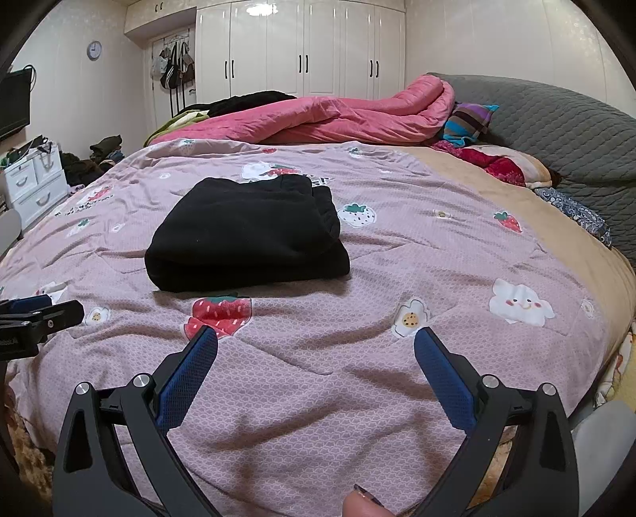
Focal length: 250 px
1. Not the pixel distance, the real one: how far is the tan strip at column 517, row 207 from the surface at column 317, row 277?
Approximately 58.9 cm.
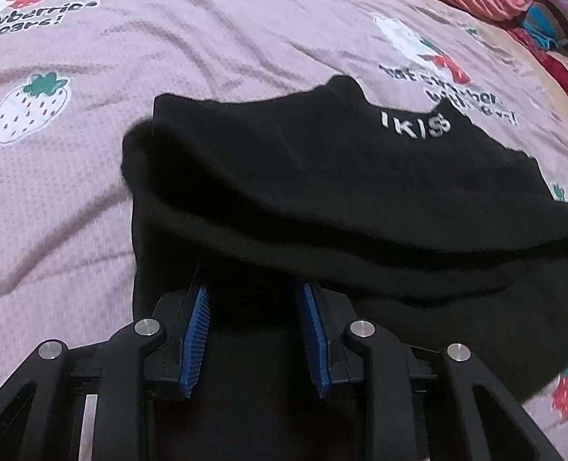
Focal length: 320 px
2. Not the pixel distance, the real one: how far is the pink strawberry-print bedspread at column 43, row 181 from the surface at column 1, row 345?
Approximately 9.5 cm.
